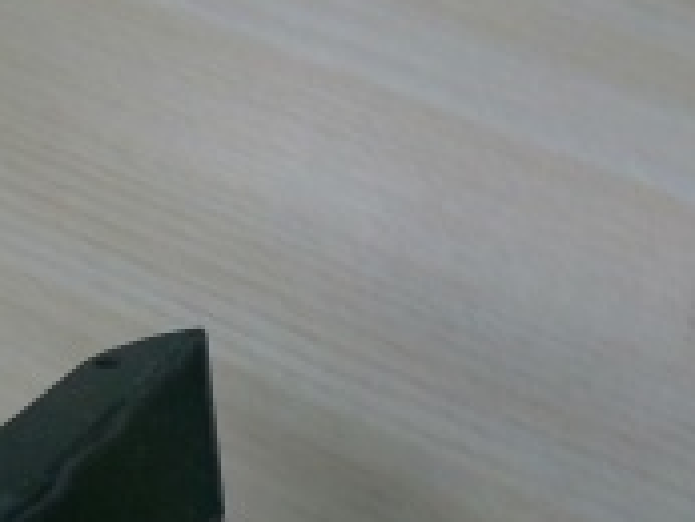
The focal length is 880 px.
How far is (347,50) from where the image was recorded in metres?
0.152

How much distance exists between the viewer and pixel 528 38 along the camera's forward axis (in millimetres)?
148

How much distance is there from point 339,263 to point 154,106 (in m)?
0.044

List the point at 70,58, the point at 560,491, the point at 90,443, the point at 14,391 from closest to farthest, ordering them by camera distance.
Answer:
the point at 90,443 → the point at 560,491 → the point at 14,391 → the point at 70,58

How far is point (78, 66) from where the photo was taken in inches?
6.28

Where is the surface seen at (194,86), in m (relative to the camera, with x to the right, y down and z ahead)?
(-0.024, -0.029, 0.153)

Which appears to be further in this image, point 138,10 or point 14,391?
point 138,10

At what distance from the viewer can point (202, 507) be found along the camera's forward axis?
8.9cm

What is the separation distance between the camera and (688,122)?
0.134 meters

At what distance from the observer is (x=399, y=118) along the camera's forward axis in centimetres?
14.3

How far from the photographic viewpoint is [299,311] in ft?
0.423

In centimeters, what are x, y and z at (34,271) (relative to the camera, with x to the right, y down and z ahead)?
(-4.5, 0.2, 14.0)

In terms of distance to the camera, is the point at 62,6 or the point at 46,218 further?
the point at 62,6

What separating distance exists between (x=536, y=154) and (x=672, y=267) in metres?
0.028

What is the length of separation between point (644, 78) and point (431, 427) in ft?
0.226

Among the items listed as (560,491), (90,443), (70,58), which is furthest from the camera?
(70,58)

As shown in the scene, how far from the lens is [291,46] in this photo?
155mm

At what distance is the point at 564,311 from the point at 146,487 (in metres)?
0.065

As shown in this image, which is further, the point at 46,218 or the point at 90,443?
the point at 46,218

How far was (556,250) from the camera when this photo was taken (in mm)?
126

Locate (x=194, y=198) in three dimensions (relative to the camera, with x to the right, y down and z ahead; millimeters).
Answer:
(-22, -9, 141)

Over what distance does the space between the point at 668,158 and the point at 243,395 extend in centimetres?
7.3
